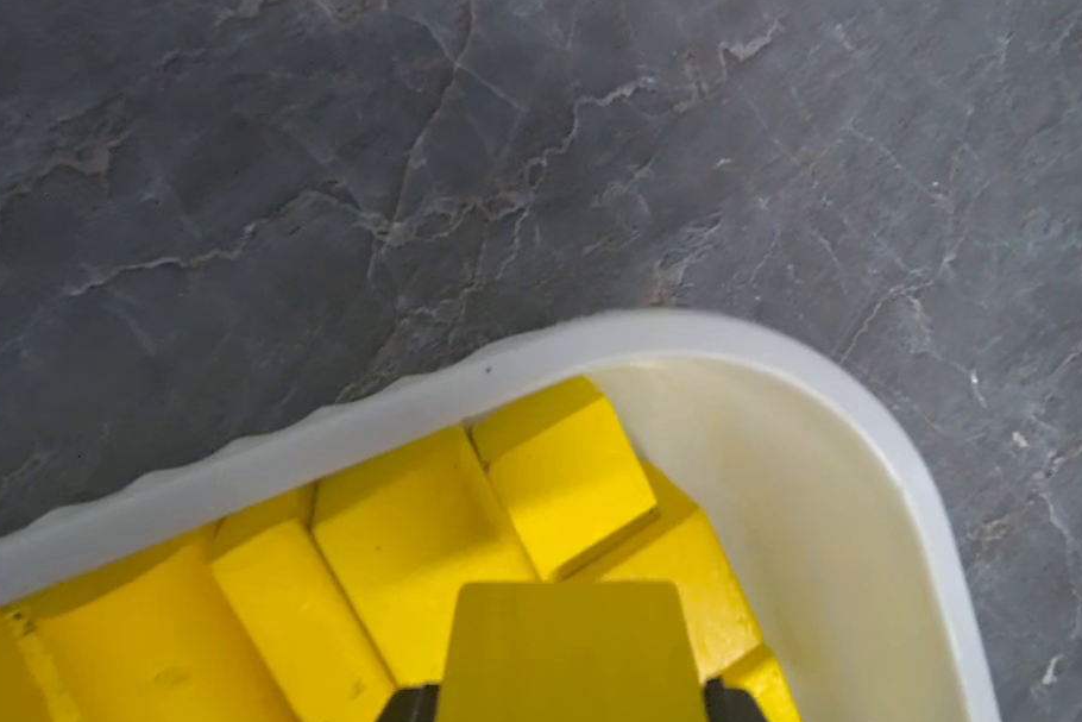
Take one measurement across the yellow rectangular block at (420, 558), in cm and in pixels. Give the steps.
Real size ≈ 2.9 cm
Edges: (347, 597), (505, 514)
Size in pixels = √((505 - 347)² + (597 - 514)²) = 178 px
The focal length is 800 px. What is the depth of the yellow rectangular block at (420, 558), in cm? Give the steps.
Distance = focal length × real size / size in pixels = 800 × 2.9 / 178 = 13.0 cm
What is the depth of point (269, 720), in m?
0.132
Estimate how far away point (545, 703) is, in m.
0.083
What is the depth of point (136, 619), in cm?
12.6
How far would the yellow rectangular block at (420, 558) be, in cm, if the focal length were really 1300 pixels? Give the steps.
Distance = focal length × real size / size in pixels = 1300 × 2.9 / 178 = 21.2 cm
